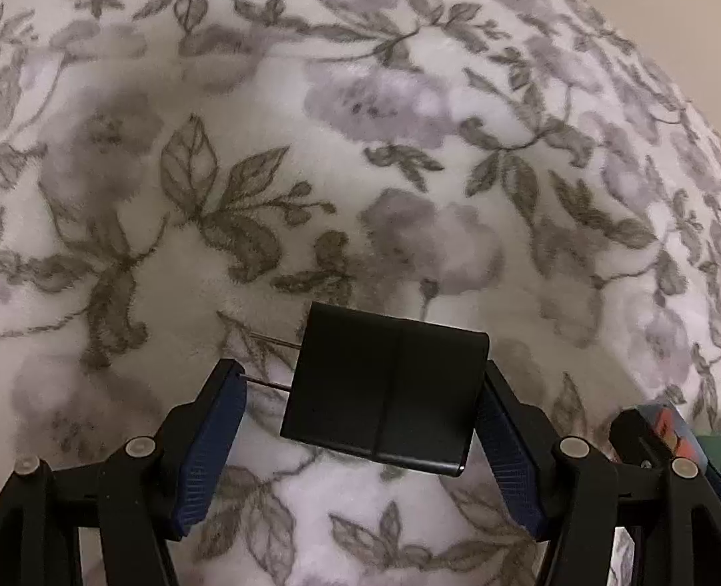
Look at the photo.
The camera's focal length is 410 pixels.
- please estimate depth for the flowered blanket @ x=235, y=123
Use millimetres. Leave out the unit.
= 166
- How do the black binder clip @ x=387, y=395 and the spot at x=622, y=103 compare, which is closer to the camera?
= black binder clip @ x=387, y=395
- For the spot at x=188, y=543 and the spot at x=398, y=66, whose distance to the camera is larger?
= spot at x=398, y=66
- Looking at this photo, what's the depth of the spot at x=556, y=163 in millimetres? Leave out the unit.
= 205
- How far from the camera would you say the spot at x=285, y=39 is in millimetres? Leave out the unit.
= 184
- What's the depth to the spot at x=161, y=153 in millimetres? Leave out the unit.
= 155
